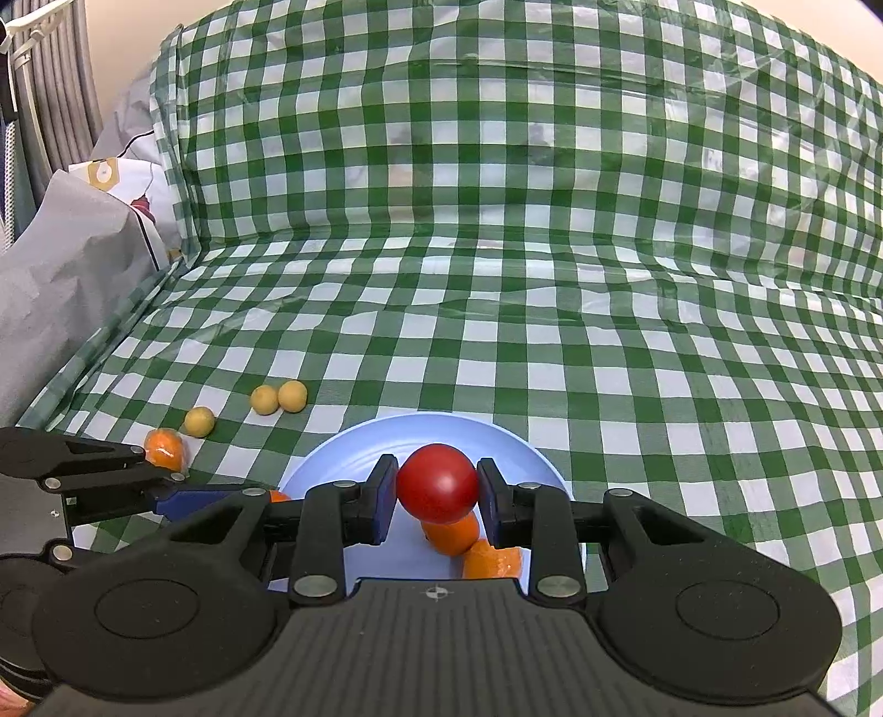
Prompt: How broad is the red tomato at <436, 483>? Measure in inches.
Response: 1.1 in

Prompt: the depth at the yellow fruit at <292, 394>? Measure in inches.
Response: 13.3 in

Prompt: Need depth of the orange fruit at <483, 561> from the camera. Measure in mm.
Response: 212 mm

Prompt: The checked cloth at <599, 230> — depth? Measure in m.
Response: 0.510 m

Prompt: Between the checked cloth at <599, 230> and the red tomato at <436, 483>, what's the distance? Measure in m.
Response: 0.496 m

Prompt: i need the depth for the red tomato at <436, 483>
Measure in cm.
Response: 12.8 cm

